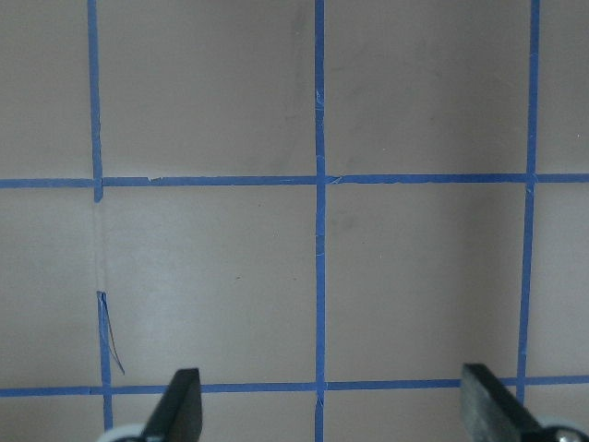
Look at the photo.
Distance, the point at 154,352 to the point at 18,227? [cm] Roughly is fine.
From the point at 154,352 to the point at 18,227 it is 21 centimetres.
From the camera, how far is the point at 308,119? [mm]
In camera coordinates, the point at 308,119 has a depth of 471 millimetres.
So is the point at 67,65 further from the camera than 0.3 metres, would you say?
yes
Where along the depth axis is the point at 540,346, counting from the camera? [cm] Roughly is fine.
From where the picture was taken, the point at 540,346 is about 50 centimetres away.
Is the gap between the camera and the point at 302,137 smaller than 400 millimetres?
no
